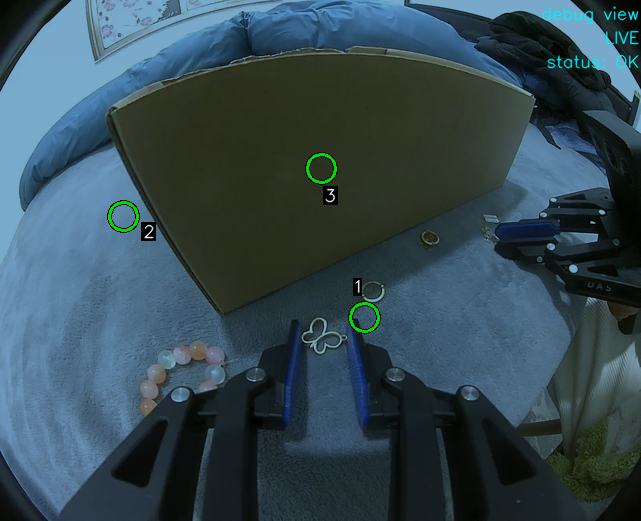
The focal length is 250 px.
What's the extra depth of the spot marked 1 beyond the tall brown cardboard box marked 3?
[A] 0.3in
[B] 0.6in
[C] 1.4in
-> [C]
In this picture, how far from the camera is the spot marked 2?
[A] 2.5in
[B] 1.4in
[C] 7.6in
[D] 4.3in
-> [C]
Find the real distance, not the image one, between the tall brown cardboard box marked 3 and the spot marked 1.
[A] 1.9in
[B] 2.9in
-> [B]
